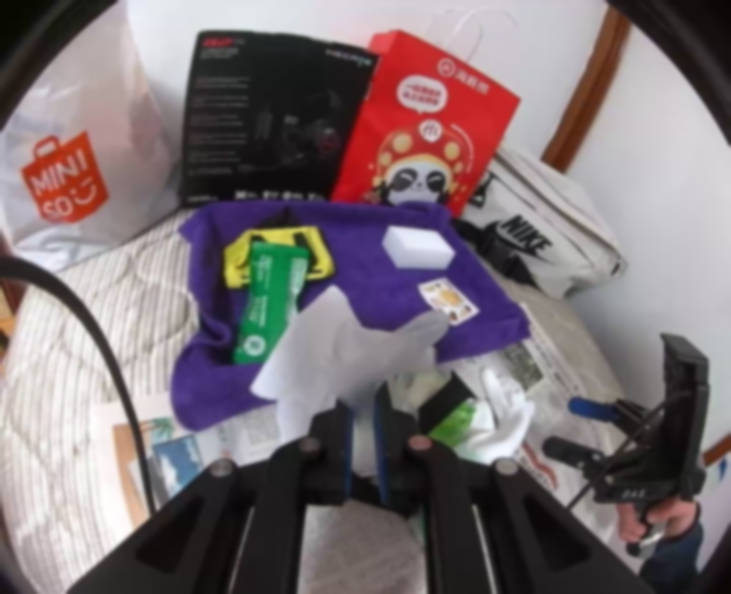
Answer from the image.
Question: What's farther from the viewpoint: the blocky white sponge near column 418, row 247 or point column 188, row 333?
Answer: the blocky white sponge near column 418, row 247

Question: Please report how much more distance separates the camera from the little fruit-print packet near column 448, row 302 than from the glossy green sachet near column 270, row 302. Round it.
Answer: 9cm

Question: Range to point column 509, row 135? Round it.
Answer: 47cm

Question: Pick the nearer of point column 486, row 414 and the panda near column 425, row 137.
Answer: point column 486, row 414

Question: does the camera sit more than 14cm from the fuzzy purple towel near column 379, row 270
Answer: yes

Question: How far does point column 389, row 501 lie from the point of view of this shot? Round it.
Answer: 6cm

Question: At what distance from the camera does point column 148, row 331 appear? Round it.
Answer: 19cm

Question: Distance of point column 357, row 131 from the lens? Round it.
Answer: 30cm

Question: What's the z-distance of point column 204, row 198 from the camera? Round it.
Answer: 30cm

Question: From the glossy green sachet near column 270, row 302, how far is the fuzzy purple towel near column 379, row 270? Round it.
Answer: 14cm

